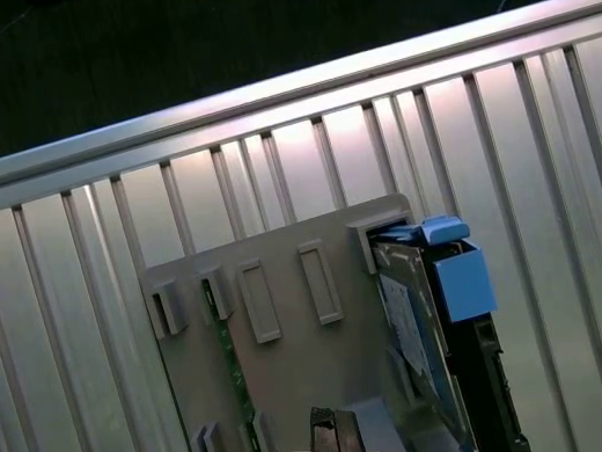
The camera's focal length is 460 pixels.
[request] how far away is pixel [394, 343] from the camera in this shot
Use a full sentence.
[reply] Looking through the camera, pixel [394, 343] is about 0.327 m away.
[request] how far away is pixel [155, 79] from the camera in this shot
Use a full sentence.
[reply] Looking through the camera, pixel [155, 79] is about 1.148 m away.
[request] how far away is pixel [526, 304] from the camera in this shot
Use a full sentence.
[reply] Looking through the camera, pixel [526, 304] is about 0.343 m away.
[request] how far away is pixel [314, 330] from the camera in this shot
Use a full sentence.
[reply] Looking through the camera, pixel [314, 330] is about 0.333 m away.
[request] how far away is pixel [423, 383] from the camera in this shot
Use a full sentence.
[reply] Looking through the camera, pixel [423, 383] is about 0.264 m away.
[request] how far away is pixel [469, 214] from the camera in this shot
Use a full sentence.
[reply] Looking through the camera, pixel [469, 214] is about 0.343 m away.
